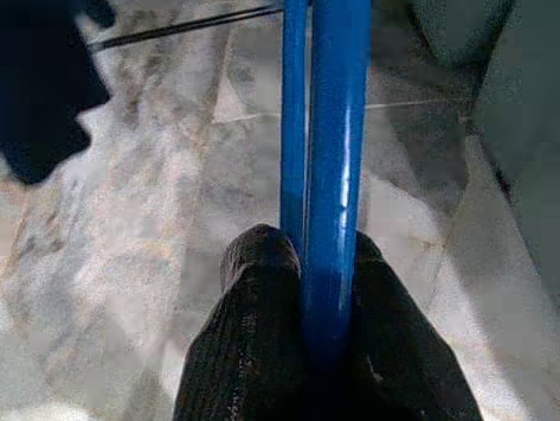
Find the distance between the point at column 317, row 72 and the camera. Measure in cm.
about 6.2 cm
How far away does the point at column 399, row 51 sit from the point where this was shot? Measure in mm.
about 987 mm
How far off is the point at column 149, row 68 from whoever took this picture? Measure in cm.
about 94.9 cm
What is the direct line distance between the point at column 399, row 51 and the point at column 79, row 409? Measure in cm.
about 86.8 cm
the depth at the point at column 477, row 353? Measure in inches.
about 29.4 in
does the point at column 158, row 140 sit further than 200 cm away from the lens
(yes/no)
no
